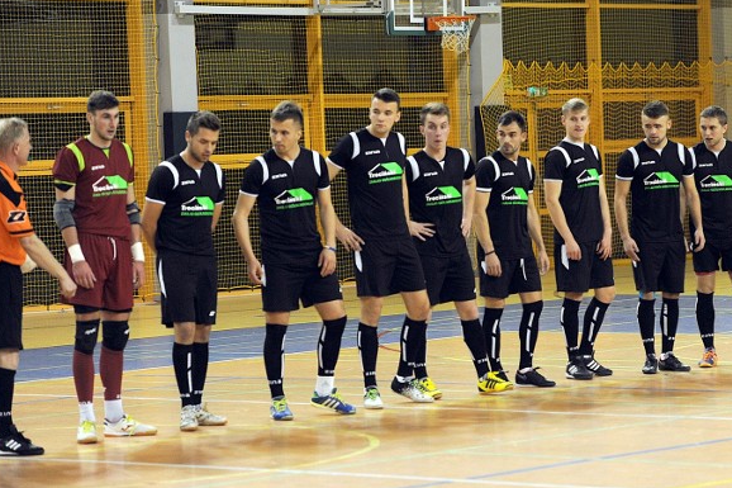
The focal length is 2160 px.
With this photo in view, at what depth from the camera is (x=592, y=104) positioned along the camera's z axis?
37.7 metres

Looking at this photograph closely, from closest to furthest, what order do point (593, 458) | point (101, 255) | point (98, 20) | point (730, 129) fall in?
point (593, 458) < point (101, 255) < point (98, 20) < point (730, 129)

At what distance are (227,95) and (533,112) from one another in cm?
552

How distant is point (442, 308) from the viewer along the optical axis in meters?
27.6

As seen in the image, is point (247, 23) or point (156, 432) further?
point (247, 23)

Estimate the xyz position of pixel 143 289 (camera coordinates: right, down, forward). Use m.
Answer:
(-3.28, 0.67, 31.97)

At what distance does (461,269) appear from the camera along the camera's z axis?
1517cm

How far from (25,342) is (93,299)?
11552mm

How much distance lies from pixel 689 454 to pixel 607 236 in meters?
5.52

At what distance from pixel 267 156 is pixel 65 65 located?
17334 millimetres

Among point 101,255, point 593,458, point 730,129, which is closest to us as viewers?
point 593,458

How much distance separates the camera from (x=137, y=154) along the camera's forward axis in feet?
104

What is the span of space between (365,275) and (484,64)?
20.9m

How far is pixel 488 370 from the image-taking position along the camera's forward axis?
1537cm

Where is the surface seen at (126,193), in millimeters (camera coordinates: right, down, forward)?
(-1470, -310, 13250)

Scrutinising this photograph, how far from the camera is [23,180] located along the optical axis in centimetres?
3041

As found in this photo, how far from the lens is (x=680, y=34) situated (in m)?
39.0

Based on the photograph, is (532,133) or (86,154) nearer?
(86,154)

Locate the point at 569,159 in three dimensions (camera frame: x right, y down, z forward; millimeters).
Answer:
(1525, -637, 16222)

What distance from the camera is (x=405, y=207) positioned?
14.7 m

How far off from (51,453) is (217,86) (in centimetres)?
2046

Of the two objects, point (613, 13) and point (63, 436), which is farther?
point (613, 13)

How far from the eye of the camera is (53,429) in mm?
13908
